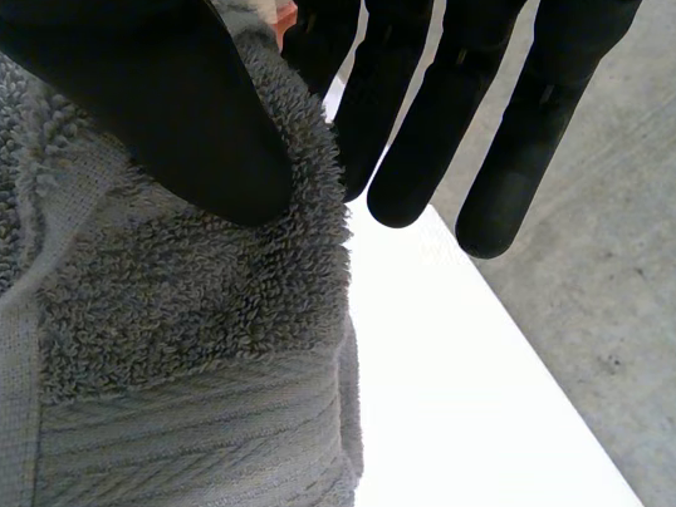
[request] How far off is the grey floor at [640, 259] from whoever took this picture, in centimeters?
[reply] 61.5 centimeters.
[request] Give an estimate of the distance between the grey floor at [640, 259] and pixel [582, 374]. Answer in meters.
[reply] 0.166 meters.
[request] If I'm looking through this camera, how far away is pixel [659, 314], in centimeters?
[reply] 60.0 centimeters.
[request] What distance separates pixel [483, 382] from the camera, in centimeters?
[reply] 51.6 centimeters.
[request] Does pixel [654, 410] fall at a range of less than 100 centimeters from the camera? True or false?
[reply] True.
